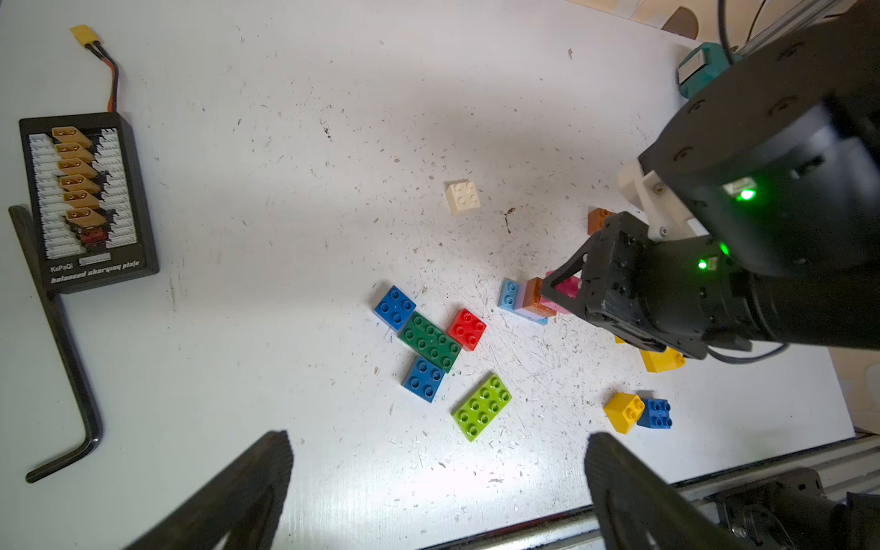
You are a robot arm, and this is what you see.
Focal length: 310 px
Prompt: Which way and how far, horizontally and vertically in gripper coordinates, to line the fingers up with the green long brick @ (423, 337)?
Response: left: 0.6 in and down: 4.3 in

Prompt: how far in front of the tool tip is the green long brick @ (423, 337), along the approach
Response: 7.7 in

